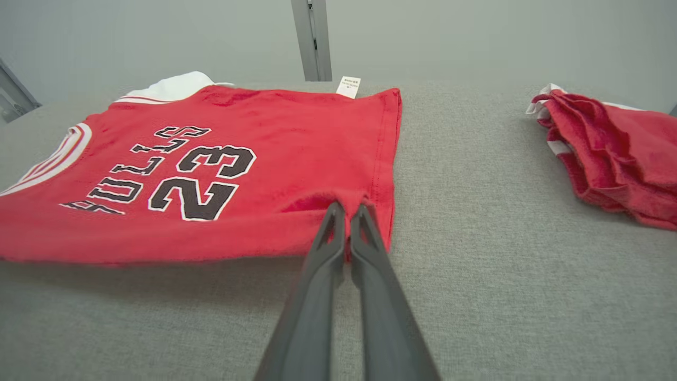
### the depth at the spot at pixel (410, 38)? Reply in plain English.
From the look of it, the spot at pixel (410, 38) is 0.615 m from the camera.

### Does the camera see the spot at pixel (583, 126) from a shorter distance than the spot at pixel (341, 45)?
Yes

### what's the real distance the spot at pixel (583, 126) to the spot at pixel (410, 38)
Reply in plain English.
A string stretched from the spot at pixel (583, 126) to the spot at pixel (410, 38) would measure 0.504 m.

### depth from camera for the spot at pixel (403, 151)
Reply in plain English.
The distance between the camera and the spot at pixel (403, 151) comes out to 0.263 m.

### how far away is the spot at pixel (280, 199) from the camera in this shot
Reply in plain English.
The spot at pixel (280, 199) has a depth from the camera of 0.225 m.

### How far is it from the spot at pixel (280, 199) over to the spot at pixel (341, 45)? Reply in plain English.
The estimated distance from the spot at pixel (341, 45) to the spot at pixel (280, 199) is 0.557 m.

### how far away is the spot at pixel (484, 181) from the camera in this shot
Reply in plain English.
The spot at pixel (484, 181) is at a depth of 0.230 m.

